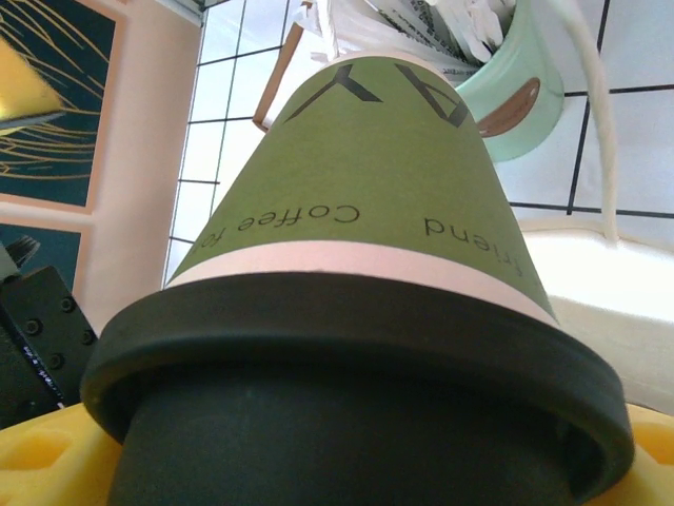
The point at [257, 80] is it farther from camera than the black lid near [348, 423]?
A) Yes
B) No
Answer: A
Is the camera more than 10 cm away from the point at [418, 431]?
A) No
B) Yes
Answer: A
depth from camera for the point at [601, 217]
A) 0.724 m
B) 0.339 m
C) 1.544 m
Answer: B
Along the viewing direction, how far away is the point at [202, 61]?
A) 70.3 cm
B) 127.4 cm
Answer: A
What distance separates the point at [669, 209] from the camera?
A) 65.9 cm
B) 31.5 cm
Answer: B
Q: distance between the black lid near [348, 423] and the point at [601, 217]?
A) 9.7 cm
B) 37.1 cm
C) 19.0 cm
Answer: B
